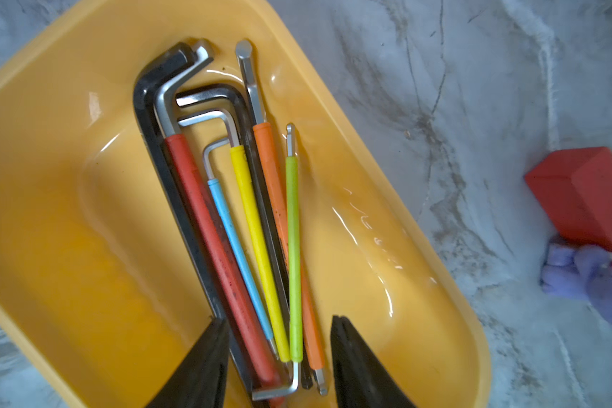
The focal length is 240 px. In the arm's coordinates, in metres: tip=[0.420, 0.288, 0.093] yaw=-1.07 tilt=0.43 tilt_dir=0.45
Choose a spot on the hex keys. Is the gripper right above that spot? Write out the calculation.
Hex keys: pixel (258, 239)
Going straight down, the gripper lands at: (280, 271)
Offset right in the picture ≈ -0.015 m
Offset up in the picture ≈ 0.021 m
Picture right, in the arm's axes = (cos(yaw), sin(yaw)) = (cos(-1.07), sin(-1.07)) = (0.480, -0.877)
Picture up, in the arm's axes = (-sin(yaw), cos(yaw)) = (0.877, 0.480)
Move = offset right * picture right + offset up * picture up = -0.015 * (0.480, -0.877) + 0.021 * (0.877, 0.480) = (0.011, 0.023) m
Goal = tip + move = (0.420, 0.288) + (0.011, 0.023) = (0.431, 0.311) m
Distance to move = sqrt(0.011^2 + 0.023^2) = 0.025 m
Lined up (within 0.02 m)? 0.025 >= 0.02, so no
